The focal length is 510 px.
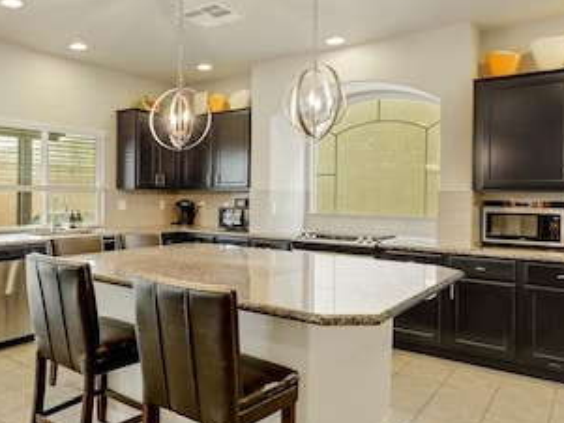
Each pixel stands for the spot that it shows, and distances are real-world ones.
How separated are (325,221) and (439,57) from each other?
198 cm

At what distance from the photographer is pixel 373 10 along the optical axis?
163 inches

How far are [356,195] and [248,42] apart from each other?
1965 millimetres

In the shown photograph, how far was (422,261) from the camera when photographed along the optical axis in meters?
4.47

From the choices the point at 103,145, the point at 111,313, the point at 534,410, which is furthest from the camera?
the point at 103,145

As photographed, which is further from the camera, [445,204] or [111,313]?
[445,204]

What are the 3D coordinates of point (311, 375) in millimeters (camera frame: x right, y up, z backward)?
(98, -682, -2244)

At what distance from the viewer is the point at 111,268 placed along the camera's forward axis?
2.57 meters

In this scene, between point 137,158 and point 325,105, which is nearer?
point 325,105

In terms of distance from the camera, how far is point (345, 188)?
570cm

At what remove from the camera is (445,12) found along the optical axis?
4.29 meters

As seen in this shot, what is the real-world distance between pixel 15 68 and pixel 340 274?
147 inches

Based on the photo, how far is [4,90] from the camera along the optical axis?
172 inches

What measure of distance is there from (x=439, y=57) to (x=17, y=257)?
3.98 meters

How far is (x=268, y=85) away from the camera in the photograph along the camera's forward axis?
18.2 ft

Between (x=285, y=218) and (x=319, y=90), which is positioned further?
(x=285, y=218)

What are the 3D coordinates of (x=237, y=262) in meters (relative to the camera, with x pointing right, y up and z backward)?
(-0.28, -0.29, -2.98)

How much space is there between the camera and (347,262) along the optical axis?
3.15 metres

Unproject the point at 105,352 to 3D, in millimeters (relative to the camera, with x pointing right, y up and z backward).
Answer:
(-821, -654, -2263)

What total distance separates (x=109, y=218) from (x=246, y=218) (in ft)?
5.22

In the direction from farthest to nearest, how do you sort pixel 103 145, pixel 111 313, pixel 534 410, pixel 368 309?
1. pixel 103 145
2. pixel 534 410
3. pixel 111 313
4. pixel 368 309

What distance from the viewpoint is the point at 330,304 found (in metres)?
2.00

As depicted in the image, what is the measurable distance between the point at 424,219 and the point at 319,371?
127 inches
